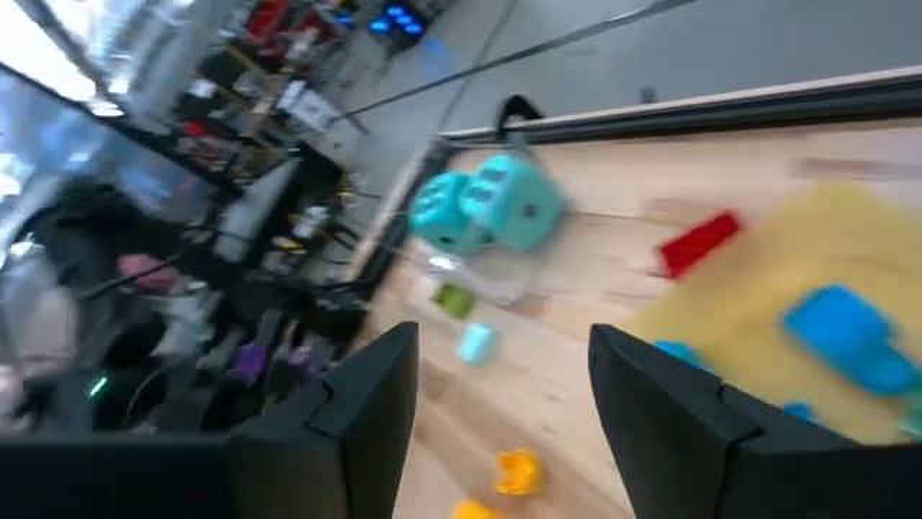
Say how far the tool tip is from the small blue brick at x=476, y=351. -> approximately 40 cm
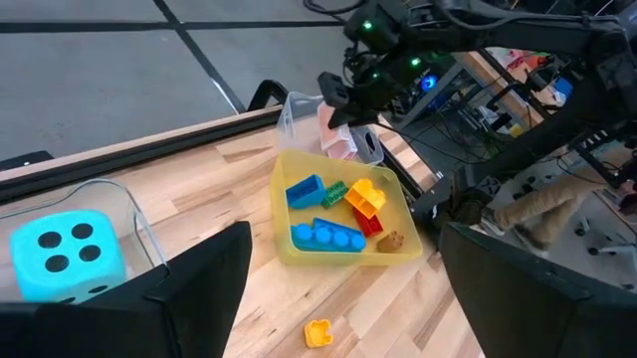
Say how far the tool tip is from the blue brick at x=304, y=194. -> approximately 43 cm
